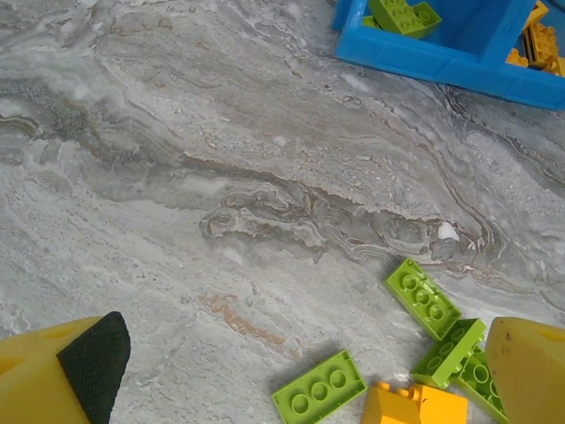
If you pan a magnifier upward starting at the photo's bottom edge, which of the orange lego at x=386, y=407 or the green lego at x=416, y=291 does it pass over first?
the orange lego
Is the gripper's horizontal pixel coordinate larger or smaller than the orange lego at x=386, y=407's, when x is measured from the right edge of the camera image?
larger
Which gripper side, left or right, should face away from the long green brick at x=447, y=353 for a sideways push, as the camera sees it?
left
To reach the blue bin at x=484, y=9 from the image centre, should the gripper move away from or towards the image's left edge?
away from
